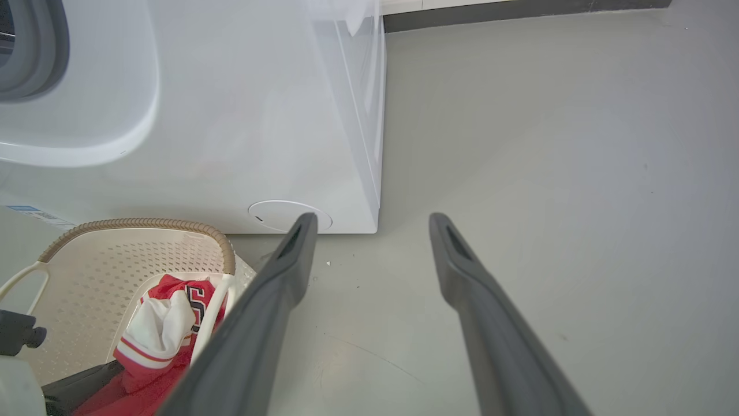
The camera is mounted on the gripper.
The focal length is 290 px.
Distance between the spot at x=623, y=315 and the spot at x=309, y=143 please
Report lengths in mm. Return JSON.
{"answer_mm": 439}
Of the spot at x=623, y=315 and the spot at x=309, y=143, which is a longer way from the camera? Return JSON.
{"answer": "spot at x=623, y=315"}
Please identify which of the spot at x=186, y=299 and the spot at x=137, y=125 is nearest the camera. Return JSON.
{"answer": "spot at x=137, y=125"}
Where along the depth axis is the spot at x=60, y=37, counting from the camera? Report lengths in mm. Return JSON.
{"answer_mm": 195}
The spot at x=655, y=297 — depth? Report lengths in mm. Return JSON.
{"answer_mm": 351}
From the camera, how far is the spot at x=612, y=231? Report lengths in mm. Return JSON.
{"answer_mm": 403}
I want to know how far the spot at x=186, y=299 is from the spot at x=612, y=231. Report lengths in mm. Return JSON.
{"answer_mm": 596}
